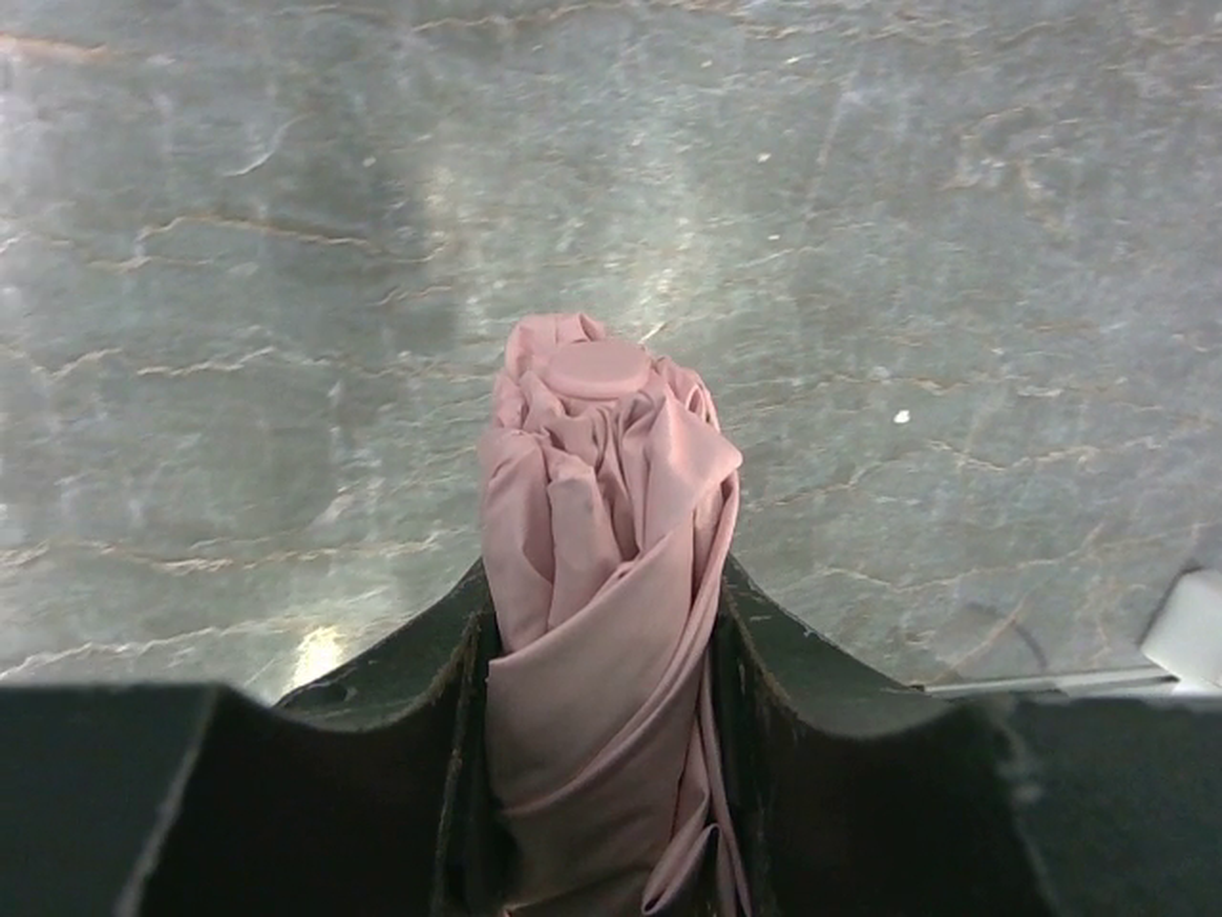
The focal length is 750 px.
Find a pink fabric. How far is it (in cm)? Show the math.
Position in the image: (608, 511)
Opposite edges: (498, 618), (715, 614)
Span in the image = √((715 − 498)² + (618 − 614)²) = 217 px
True span ≈ 2.7 cm
Depth = focal length × true span / span in the image = 750 × 2.7 / 217 = 9.3 cm
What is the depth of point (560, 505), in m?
0.088
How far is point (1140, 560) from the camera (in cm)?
50.1
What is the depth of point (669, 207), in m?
0.221
